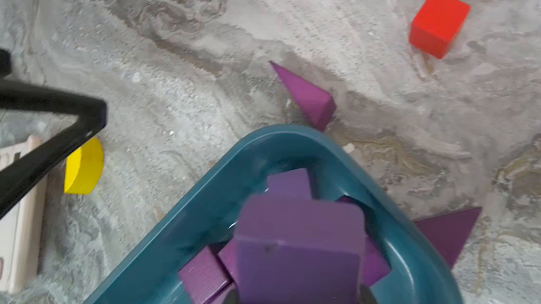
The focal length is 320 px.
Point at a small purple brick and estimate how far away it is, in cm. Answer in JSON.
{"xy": [205, 277], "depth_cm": 23.1}
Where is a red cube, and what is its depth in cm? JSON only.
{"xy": [440, 17], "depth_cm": 23.3}
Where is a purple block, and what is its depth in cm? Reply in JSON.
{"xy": [298, 238], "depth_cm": 7.4}
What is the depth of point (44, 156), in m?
0.145
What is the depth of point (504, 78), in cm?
24.2
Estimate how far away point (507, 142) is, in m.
0.231
